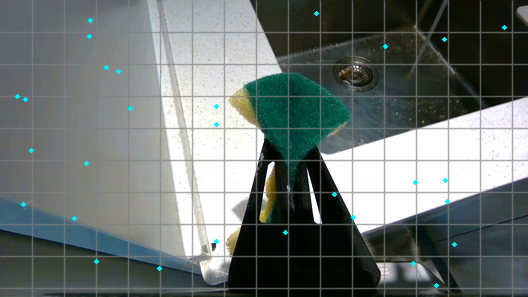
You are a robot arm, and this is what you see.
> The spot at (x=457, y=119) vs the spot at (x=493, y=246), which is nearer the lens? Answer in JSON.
{"answer": "spot at (x=457, y=119)"}
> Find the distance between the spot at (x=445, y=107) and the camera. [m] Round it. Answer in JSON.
{"answer_m": 0.62}
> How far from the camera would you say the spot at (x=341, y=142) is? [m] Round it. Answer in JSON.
{"answer_m": 0.57}
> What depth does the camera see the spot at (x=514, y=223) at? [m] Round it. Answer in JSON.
{"answer_m": 0.65}
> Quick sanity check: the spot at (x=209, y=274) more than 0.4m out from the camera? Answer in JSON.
{"answer": false}
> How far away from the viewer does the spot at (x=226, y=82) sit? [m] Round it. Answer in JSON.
{"answer_m": 0.35}
